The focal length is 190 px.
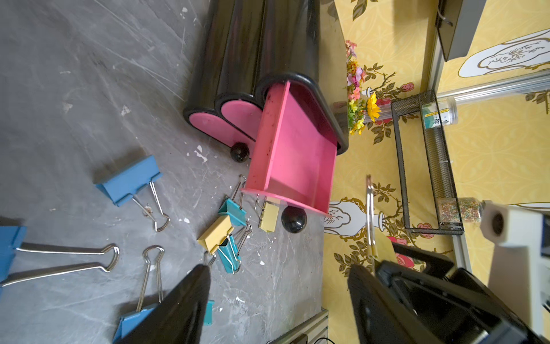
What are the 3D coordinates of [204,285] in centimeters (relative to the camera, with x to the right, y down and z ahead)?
(-3.6, 5.6, 9.6)

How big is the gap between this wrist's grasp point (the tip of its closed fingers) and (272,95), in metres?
0.15

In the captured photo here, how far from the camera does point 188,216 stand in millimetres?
257

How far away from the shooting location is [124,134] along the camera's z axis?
0.20 meters

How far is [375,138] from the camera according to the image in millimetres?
817

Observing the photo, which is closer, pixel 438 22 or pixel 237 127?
pixel 237 127

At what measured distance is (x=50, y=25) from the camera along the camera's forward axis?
16.2cm

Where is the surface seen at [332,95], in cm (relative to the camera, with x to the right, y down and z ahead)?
(6.7, -7.9, 22.8)

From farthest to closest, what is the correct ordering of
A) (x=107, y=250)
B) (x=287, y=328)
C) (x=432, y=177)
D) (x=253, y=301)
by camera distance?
(x=432, y=177), (x=287, y=328), (x=253, y=301), (x=107, y=250)

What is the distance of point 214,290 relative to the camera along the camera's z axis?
0.28 m

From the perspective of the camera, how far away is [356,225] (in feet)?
2.44

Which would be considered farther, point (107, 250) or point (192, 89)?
point (192, 89)

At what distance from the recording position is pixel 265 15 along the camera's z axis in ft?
0.75

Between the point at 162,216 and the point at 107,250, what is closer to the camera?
the point at 107,250

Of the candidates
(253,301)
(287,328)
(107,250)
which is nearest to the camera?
(107,250)

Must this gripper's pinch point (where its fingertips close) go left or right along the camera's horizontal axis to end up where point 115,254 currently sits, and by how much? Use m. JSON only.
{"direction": "left", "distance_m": 0.157}

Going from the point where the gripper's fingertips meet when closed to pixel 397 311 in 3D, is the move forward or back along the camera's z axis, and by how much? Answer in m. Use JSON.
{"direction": "back", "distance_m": 0.030}

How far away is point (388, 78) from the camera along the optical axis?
696 mm

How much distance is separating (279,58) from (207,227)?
230 millimetres

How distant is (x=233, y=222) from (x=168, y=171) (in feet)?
0.41

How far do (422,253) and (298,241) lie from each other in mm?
353

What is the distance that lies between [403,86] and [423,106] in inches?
4.09

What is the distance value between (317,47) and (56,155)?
0.25 metres

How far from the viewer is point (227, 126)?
25.7 cm

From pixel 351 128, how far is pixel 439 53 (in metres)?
0.33

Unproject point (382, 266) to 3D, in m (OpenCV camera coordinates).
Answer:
(0.096, 0.084, 0.174)

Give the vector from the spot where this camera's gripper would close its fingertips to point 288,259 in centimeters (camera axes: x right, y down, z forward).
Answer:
(3.0, 16.4, 38.4)
